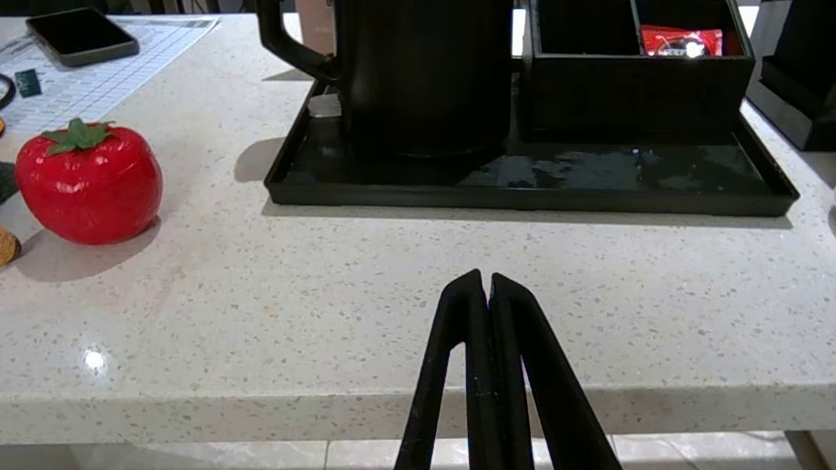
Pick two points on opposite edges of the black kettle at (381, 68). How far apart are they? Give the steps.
Physical size: about 16.1 cm
Edge pixels: (297, 68), (511, 68)
Apparent size = 511 - 297 = 214 px
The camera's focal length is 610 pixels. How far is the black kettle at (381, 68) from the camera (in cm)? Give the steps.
Distance = focal length * physical size / apparent size = 610 * 16.1 / 214 = 45.9 cm
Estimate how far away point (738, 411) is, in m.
0.318
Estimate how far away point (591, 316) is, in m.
0.346
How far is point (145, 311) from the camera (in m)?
0.355
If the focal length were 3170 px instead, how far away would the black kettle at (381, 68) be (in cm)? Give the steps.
Distance = focal length * physical size / apparent size = 3170 * 16.1 / 214 = 238.5 cm
